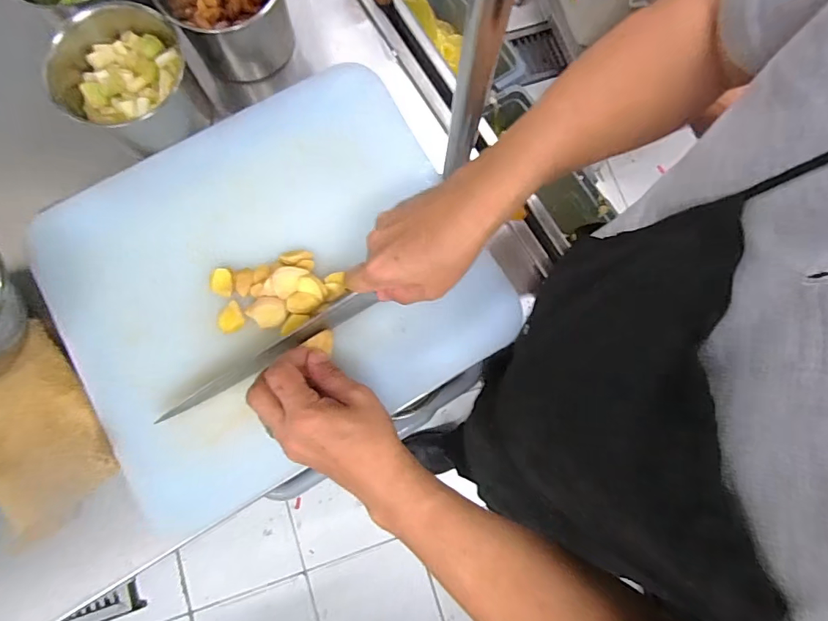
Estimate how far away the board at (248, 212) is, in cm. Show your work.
Edges: (76, 371), (439, 175)
True span ≈ 39.7 cm
Span in pixels = sqrt((439 - 76)^2 + (371 - 175)^2) = 413 px
Focal length ≈ 460 px
Depth = focal length * true span / span in pixels = 460 * 39.7 / 413 = 44.2 cm
